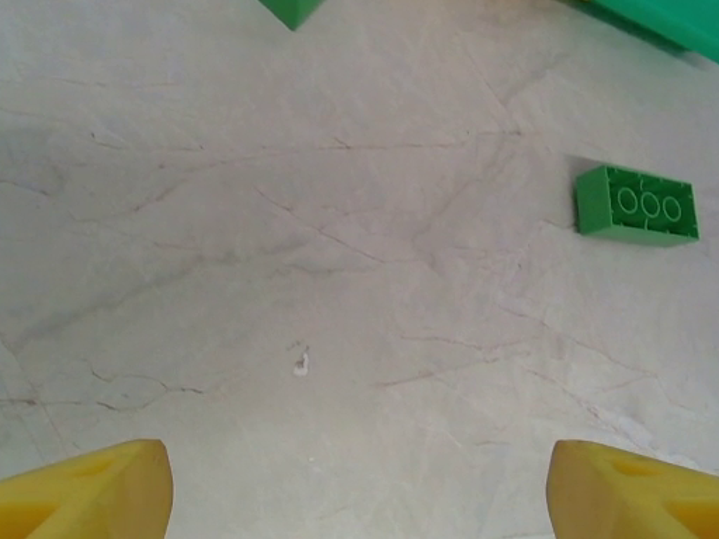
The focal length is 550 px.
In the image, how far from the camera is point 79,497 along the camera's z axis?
0.229ft

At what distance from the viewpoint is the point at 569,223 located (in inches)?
10.96

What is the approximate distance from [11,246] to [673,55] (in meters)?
0.376

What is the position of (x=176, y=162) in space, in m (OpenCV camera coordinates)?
(-0.067, -0.040, 0.202)

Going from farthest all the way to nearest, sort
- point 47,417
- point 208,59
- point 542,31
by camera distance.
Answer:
point 542,31
point 208,59
point 47,417

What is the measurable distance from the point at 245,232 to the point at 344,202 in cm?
4.4

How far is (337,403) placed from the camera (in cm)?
21.0

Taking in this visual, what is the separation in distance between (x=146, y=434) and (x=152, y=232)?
69 mm

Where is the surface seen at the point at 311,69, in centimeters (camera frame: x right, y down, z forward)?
(-2.1, -8.5, 23.3)

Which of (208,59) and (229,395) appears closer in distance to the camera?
(229,395)

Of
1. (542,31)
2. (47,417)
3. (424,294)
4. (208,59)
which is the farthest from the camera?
(542,31)

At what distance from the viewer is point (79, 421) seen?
0.173 meters

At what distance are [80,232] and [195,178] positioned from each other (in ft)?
0.144

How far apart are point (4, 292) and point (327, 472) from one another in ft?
0.409

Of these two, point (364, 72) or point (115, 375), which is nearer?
point (115, 375)

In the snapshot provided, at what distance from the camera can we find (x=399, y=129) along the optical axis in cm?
24.6

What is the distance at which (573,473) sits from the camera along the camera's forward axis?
0.084m

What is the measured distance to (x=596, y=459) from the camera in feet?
0.263

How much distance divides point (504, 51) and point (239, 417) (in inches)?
8.70

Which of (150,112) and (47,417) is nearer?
(47,417)

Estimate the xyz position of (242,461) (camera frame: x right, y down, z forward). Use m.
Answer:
(-0.041, 0.067, 0.192)

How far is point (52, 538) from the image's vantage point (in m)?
0.061

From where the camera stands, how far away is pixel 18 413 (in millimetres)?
167
